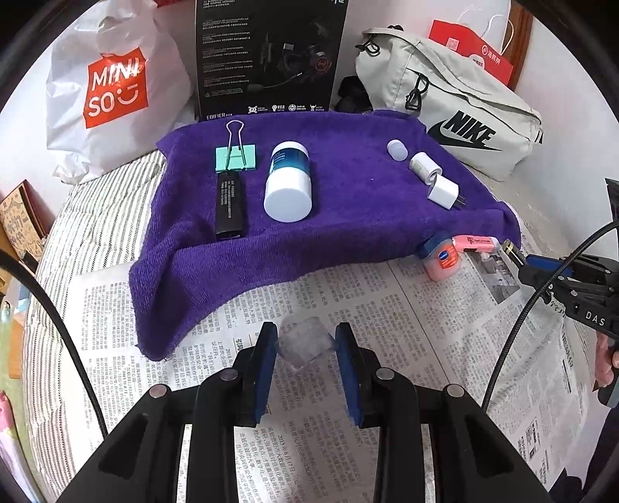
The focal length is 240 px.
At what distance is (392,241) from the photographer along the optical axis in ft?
0.531

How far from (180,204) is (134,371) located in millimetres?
128

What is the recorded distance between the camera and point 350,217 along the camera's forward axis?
0.197 metres

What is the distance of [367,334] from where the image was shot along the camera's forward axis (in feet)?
0.479

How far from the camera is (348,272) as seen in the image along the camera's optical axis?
0.171 m

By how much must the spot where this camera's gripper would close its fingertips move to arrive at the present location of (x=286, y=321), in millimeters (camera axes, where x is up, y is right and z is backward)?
(2, -12, -17)

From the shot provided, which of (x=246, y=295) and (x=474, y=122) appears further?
(x=474, y=122)

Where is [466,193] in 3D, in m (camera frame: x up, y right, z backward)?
(0.092, 0.197, -0.232)

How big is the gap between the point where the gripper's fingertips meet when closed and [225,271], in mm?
57

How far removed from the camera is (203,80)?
23.1 centimetres

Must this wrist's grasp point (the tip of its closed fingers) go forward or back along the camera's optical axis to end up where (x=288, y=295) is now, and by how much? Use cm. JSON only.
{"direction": "forward", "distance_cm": 2.7}

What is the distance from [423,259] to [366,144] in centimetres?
19.4

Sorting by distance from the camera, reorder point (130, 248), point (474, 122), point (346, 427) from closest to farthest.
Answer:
point (346, 427) → point (130, 248) → point (474, 122)

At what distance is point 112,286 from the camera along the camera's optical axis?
0.140 m

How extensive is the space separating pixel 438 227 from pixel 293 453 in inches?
7.27

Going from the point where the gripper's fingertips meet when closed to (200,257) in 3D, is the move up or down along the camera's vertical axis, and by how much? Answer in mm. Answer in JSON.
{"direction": "up", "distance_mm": 41}

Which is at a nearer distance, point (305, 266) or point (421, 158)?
point (305, 266)

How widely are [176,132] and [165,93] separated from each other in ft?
0.225

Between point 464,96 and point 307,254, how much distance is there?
0.380 m

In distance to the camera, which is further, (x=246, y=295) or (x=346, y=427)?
(x=246, y=295)

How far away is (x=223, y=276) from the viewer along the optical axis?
0.136 metres

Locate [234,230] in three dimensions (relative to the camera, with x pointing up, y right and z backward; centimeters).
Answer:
(2.8, -5.1, -16.4)

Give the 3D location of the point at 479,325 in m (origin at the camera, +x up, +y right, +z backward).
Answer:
(-0.046, 0.143, -0.154)

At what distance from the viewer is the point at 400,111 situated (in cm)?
28.7

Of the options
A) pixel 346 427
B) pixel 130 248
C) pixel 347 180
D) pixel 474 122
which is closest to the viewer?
pixel 346 427

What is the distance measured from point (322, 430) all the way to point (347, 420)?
0.051ft

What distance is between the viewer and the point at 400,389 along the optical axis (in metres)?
0.065
